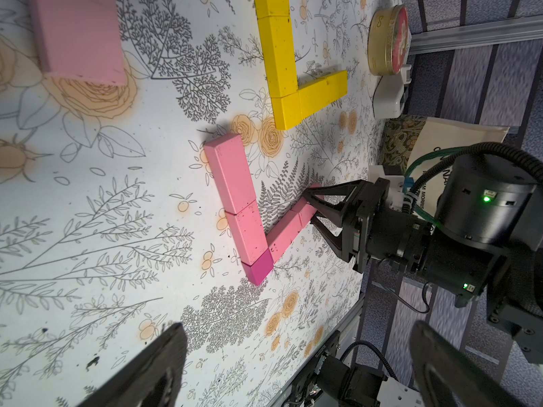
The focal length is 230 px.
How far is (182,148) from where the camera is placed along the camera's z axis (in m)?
0.176

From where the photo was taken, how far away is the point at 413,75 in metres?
0.624

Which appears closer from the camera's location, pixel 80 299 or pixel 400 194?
pixel 80 299

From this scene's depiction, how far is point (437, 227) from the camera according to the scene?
0.691 ft

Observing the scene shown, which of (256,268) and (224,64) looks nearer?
(224,64)

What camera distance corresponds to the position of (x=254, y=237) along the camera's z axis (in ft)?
0.769

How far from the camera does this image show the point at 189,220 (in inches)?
7.59

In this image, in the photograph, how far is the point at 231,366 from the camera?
273mm

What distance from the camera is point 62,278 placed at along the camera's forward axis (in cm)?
14.2

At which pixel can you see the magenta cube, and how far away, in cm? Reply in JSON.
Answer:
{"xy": [259, 270], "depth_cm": 25.2}

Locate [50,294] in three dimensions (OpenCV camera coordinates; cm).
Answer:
(-12.0, 4.7, 14.0)

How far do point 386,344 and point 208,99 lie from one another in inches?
32.29

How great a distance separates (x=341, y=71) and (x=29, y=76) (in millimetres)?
298

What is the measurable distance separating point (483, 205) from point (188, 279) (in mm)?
247

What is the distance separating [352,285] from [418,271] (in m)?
0.416

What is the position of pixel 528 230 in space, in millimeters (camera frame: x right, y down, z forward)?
(202, 20, 159)

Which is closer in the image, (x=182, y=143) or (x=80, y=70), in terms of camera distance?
(x=80, y=70)

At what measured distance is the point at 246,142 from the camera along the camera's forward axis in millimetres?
221
